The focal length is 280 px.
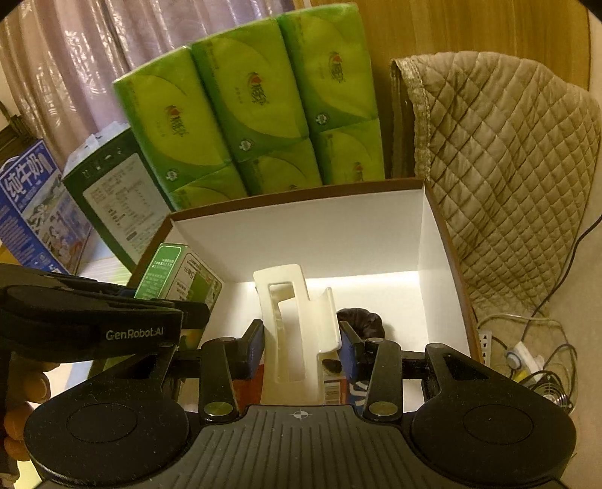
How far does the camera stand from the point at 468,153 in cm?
32.5

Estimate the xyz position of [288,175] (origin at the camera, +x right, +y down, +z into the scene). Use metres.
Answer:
(-0.013, -0.092, 0.296)

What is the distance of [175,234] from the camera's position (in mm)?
273

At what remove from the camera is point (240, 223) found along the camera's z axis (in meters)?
0.261

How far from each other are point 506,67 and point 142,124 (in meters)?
0.454

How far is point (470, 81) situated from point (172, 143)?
0.367m

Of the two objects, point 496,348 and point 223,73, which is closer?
point 223,73

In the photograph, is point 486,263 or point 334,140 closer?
point 334,140

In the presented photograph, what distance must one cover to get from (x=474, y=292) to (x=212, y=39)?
624 mm

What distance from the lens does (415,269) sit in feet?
0.938

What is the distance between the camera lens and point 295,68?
0.724 ft

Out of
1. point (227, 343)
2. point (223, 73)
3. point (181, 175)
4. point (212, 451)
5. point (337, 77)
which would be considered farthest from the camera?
point (181, 175)

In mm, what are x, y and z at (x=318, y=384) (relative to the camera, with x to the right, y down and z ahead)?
(8, 56, 119)

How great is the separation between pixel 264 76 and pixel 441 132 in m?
0.239

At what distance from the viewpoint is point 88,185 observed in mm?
284

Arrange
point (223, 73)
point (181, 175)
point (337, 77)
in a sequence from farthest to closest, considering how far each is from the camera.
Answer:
point (181, 175), point (337, 77), point (223, 73)

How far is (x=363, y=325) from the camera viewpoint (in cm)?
22.9

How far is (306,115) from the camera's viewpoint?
25.7 centimetres

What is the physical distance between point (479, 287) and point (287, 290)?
0.522 meters

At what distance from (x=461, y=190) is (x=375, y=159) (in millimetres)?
155

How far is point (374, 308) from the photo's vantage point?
27.4 centimetres

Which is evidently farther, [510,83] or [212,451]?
[510,83]

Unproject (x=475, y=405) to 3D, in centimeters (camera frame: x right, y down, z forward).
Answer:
(4.2, 3.5, 5.2)
